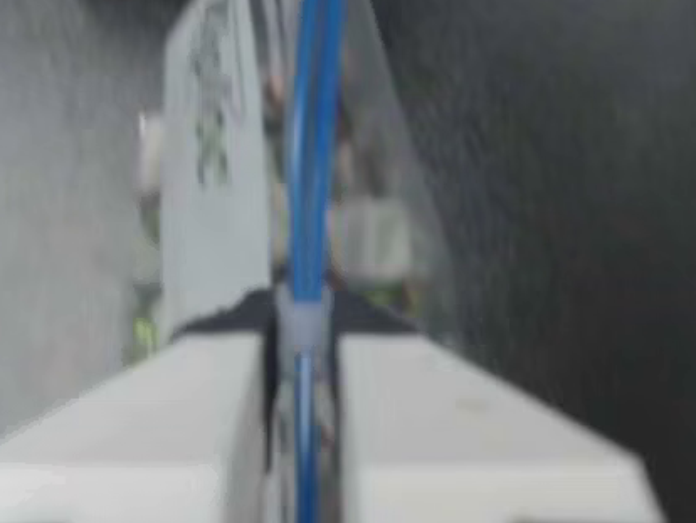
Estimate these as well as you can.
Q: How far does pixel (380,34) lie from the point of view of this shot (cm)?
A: 37.2
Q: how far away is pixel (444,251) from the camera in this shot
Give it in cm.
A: 36.0
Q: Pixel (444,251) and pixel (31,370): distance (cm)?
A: 14.0
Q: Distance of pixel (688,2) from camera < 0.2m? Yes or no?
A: No
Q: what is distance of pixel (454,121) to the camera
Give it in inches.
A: 14.5
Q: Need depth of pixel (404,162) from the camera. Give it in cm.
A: 36.4
